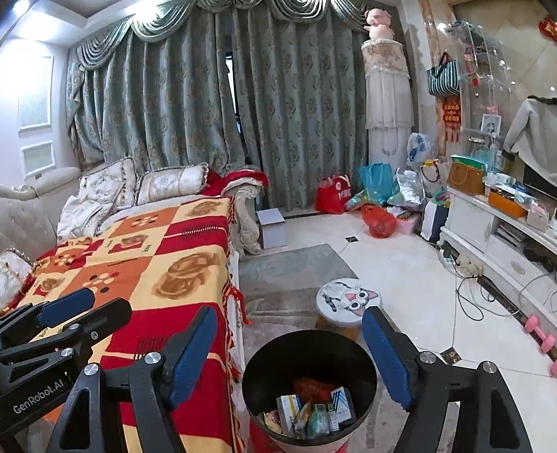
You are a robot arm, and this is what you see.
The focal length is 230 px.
<question>Tell me how far into the scene point 287,288 sits, measured from the camera. No need to be exact.</question>
<answer>Roughly 1.2 meters</answer>
<question>Which is farther out, point 246,273 or point 288,60?</question>
<answer>Point 288,60</answer>
<question>depth of point 445,170
No need to be exact.</question>
<answer>Roughly 1.5 meters</answer>
<question>Check whether point 380,270 lies at a greater depth than point 255,83.</question>
<answer>No</answer>
<question>Estimate how far point 288,60 lies from point 287,288 in the physical scene. No need to be exact.</question>
<answer>Roughly 2.0 meters</answer>
<question>what is distance of point 275,149 to the camera
No need to be exact.</question>
<answer>Roughly 2.2 meters</answer>
<question>Tell me how far it is between point 445,170 and point 255,83. No need to be exact.</question>
<answer>Roughly 1.8 meters</answer>
